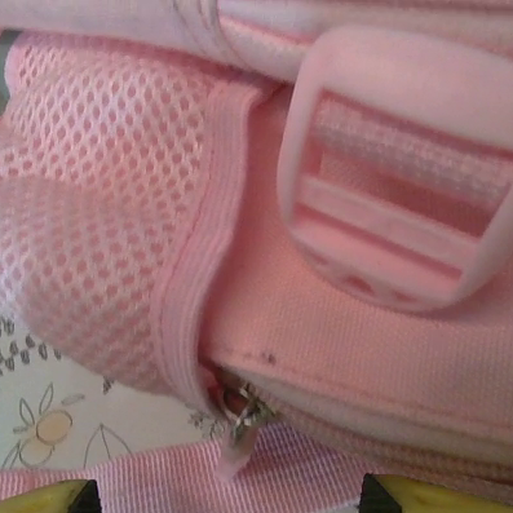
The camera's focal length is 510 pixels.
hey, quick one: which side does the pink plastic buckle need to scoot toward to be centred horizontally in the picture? left
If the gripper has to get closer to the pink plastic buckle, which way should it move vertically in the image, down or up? up
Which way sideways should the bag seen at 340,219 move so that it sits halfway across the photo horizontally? left
